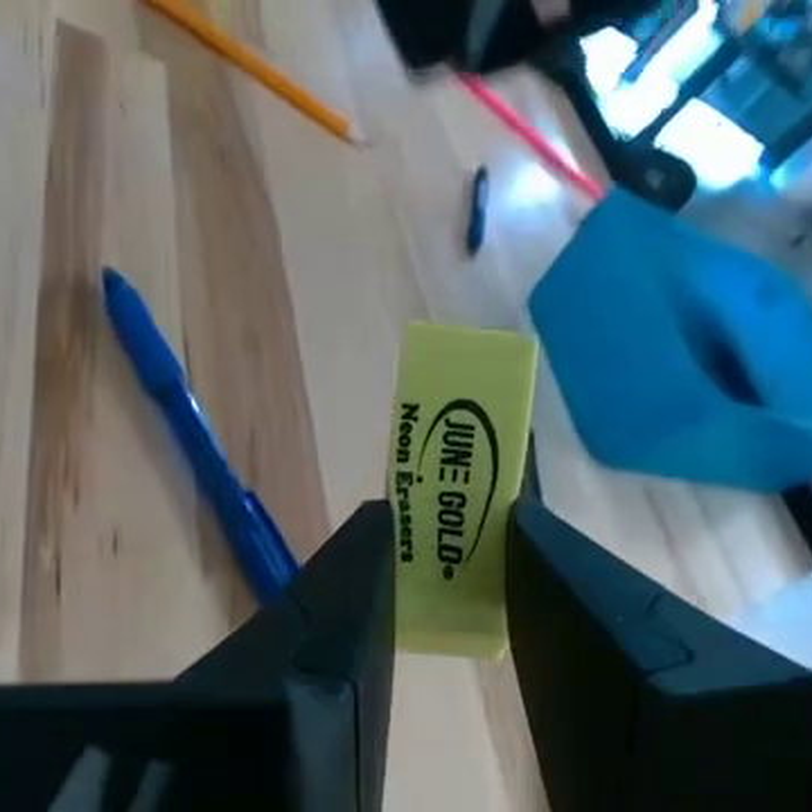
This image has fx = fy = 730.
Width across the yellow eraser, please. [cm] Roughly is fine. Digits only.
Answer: 2
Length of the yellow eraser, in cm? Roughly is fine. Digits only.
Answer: 5
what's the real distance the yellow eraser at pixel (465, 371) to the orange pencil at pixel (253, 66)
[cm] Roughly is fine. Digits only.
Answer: 29
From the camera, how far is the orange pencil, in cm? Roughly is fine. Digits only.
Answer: 34
